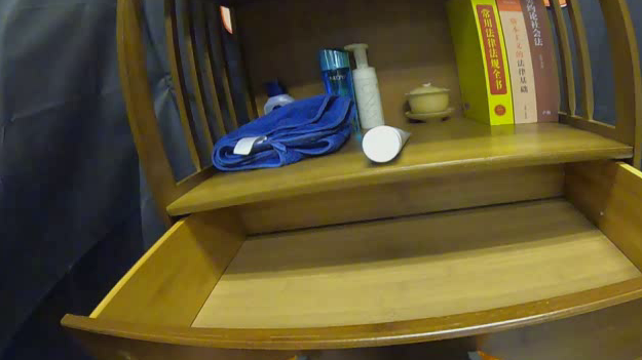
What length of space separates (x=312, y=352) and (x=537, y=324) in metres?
0.103

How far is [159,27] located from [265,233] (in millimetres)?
900

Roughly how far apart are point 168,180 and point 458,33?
521 millimetres

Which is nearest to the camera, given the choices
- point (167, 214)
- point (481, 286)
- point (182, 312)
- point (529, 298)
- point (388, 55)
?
point (529, 298)

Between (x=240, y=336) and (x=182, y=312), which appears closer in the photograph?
(x=240, y=336)

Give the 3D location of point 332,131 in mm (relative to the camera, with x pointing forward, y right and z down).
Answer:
(427, 13, -71)

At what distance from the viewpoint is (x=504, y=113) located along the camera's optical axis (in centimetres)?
43.4

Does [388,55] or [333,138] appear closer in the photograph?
[333,138]

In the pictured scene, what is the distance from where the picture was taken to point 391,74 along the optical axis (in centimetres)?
60.2

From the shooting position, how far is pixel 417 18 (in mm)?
559

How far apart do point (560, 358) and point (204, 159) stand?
481mm

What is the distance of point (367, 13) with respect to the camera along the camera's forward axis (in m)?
0.574

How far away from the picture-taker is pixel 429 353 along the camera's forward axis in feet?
0.403

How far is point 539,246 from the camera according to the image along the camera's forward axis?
1.002 ft

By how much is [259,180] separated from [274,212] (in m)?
0.120

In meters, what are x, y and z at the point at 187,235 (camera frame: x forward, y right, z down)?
(0.367, -0.158, 0.067)

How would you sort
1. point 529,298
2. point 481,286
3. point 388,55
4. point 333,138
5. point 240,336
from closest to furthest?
point 240,336 → point 529,298 → point 481,286 → point 333,138 → point 388,55

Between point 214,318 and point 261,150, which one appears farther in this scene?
point 261,150

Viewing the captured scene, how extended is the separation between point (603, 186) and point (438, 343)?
32.9 cm

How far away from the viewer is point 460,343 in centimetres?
11.9

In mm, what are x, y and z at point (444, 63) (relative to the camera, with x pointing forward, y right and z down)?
(576, 219, -264)

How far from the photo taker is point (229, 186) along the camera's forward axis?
1.280 ft

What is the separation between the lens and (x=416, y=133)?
0.462 metres
